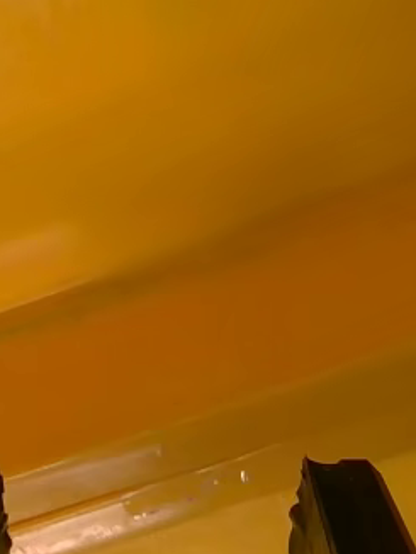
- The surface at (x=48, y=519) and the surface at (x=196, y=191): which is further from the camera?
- The surface at (x=196, y=191) is the more distant one.
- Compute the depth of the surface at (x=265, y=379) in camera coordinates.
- Roughly 15.9 cm.
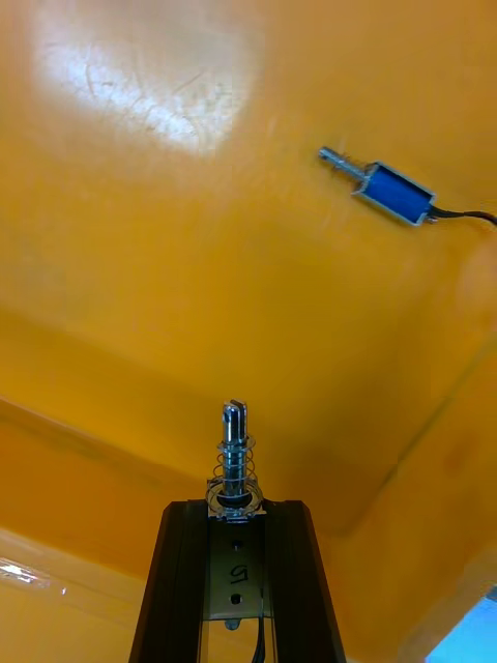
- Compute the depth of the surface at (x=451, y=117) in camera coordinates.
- Roughly 17.3 cm.
